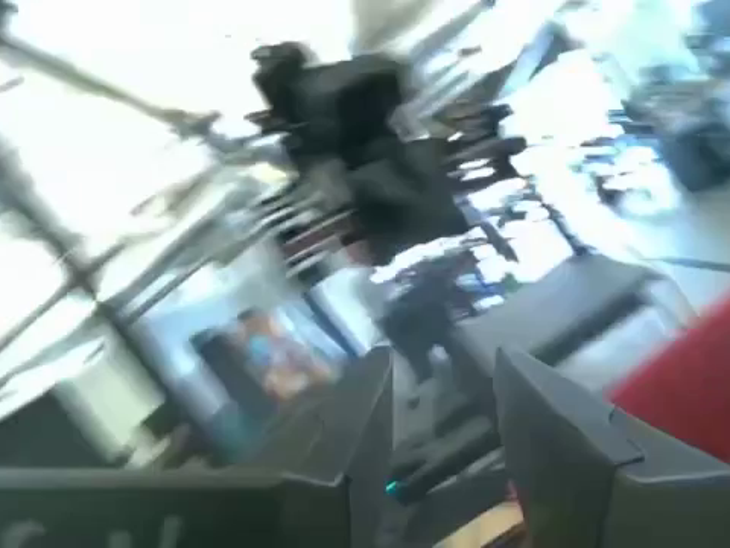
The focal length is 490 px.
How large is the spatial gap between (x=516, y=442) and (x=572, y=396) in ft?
0.056

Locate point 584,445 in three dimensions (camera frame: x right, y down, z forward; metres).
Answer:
(0.029, 0.023, 0.063)

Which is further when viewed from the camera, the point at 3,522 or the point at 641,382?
the point at 641,382

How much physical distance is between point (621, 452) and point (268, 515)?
0.046 m

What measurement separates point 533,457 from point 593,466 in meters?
0.021

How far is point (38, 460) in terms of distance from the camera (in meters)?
2.165

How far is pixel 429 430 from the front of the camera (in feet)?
3.820

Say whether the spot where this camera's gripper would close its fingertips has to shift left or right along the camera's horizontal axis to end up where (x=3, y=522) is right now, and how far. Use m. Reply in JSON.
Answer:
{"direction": "left", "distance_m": 0.045}

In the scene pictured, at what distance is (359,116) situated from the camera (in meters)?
0.319

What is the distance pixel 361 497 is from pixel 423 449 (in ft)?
3.612

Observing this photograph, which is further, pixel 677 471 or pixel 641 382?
pixel 641 382

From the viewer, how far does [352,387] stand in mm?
85

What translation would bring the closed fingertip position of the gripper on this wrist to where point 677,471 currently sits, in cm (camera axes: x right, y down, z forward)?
(1.7, 0.3, -5.4)

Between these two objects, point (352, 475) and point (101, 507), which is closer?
point (101, 507)

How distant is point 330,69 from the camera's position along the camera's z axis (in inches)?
12.77

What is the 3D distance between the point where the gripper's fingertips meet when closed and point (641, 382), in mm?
470

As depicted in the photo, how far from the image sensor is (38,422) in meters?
2.313

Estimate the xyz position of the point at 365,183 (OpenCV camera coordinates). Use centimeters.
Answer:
(0.1, -5.5, 30.5)

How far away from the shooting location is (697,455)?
5.8 cm

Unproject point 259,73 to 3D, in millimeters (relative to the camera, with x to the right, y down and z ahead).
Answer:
(-72, -138, 346)

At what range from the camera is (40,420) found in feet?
7.617

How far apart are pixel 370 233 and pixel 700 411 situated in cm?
42.2

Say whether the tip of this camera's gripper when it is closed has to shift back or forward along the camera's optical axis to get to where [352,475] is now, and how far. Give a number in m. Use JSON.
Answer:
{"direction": "back", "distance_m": 0.048}

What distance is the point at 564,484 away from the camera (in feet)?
0.229

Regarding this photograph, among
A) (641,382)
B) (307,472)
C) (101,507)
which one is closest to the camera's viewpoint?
(101,507)

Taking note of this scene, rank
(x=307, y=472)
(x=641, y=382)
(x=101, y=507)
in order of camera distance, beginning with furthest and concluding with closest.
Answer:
(x=641, y=382) > (x=307, y=472) > (x=101, y=507)
